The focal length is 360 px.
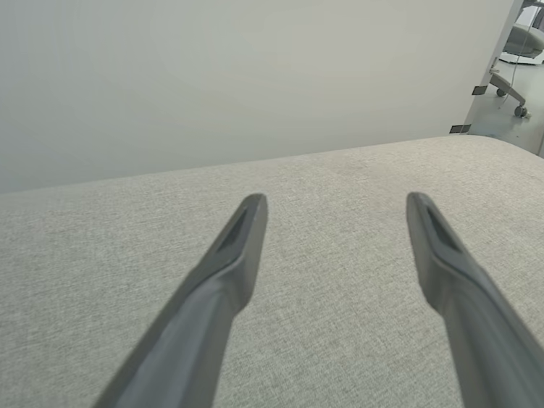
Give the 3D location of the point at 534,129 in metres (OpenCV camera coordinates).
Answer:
(1.408, -0.399, 1.689)

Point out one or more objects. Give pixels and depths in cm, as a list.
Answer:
- pale wall panel (186, 40): 47.2 cm

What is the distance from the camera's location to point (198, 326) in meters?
0.071

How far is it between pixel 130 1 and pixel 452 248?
18.95 inches

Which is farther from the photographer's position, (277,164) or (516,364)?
(277,164)

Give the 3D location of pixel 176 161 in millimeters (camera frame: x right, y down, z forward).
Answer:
(-149, -69, 578)

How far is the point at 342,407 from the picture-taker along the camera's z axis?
0.174m

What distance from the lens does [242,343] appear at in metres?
0.198

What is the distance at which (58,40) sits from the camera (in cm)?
43.1

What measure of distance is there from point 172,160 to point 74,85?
163 millimetres

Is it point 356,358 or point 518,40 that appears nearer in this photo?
point 356,358

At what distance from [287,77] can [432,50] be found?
29.0cm

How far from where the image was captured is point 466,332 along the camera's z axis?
0.064 m

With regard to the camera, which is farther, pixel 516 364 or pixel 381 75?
pixel 381 75

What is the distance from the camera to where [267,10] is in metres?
0.477

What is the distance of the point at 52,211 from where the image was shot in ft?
0.943

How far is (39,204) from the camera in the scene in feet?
0.967

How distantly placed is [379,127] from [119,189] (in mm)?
509
